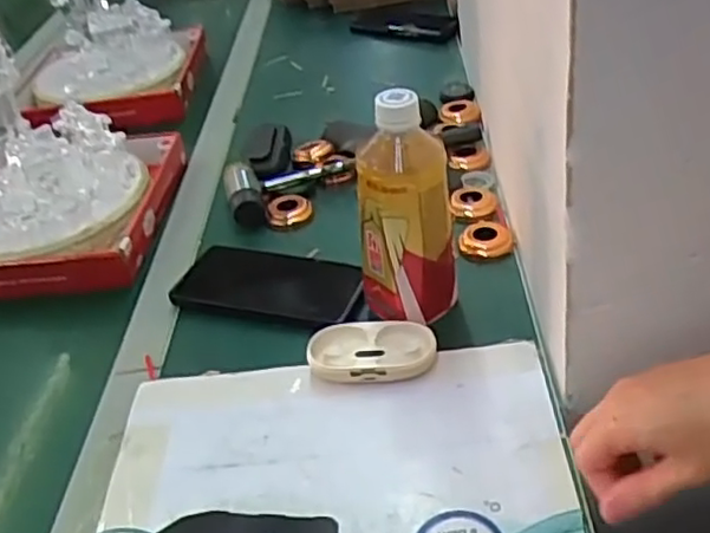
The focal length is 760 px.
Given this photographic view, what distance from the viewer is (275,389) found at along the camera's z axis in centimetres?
58.1

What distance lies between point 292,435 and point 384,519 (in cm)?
9.9

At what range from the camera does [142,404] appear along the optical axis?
58.1 centimetres

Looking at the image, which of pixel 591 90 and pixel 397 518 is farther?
pixel 397 518

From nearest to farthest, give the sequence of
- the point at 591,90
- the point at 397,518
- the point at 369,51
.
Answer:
the point at 591,90, the point at 397,518, the point at 369,51

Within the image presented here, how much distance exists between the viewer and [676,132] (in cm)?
41.1

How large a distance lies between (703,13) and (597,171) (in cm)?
9.6

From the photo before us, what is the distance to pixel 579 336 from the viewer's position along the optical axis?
49.5 centimetres

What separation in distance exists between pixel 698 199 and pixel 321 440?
29.1 cm

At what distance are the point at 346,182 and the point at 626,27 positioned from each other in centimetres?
45.7

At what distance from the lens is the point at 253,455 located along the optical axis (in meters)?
0.535

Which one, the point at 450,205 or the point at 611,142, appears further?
the point at 450,205

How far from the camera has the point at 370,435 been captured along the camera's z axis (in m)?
0.529

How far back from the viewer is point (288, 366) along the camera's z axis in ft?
1.942

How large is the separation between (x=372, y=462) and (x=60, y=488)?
241mm

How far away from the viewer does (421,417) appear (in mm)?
536

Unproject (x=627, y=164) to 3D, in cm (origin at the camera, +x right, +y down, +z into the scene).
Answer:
(15.3, -5.7, 42.1)

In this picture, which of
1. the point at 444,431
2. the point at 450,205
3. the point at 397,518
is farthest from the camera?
the point at 450,205

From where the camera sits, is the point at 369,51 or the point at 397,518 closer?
the point at 397,518

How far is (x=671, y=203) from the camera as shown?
1.439ft

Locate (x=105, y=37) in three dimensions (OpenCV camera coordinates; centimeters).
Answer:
(-32.5, -30.0, 102.0)

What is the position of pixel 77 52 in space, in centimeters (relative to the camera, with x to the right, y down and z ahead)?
(-36.1, -27.8, 101.7)

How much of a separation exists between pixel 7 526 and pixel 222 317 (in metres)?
0.218
